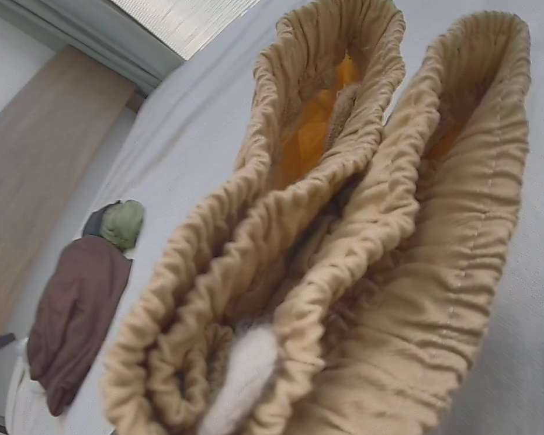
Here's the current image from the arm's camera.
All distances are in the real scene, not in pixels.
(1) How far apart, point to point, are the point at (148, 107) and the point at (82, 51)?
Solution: Approx. 445mm.
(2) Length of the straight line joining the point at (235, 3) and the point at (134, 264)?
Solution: Approx. 1123mm.
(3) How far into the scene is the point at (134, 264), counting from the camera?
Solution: Approx. 461mm.
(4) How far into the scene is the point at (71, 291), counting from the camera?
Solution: Approx. 442mm.
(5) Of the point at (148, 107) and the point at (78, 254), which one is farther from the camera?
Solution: The point at (148, 107).
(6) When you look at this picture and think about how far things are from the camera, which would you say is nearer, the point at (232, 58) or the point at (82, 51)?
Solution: The point at (232, 58).
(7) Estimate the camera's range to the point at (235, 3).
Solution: Approx. 1073mm.
